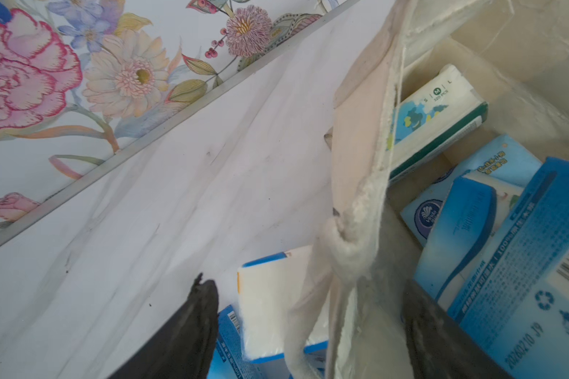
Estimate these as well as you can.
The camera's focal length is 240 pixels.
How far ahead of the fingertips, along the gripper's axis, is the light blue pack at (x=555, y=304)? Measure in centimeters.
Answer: 0.6 cm
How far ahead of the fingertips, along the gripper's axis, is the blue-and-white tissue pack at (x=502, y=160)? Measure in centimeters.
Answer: 13.8 cm
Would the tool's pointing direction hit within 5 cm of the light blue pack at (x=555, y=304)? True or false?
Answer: false
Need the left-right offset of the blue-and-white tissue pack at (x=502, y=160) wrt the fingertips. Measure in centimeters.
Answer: right 17.9 cm
